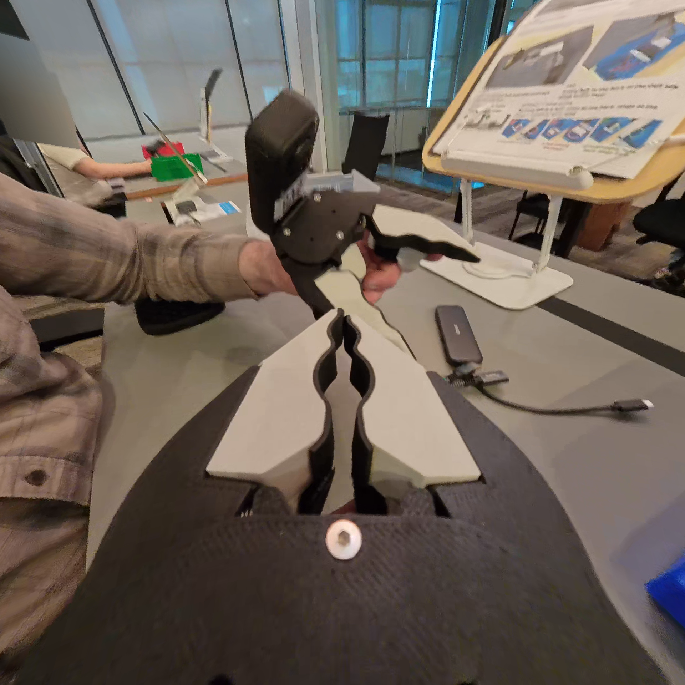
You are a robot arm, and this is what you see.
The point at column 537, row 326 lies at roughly 39.4 cm from the camera.
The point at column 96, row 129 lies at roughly 370.8 cm from the camera.
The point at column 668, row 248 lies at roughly 221.9 cm from the camera.
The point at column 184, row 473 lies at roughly 6.4 cm from the camera.
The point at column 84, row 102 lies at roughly 353.1 cm from the camera.
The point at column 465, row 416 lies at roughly 7.9 cm from the camera.
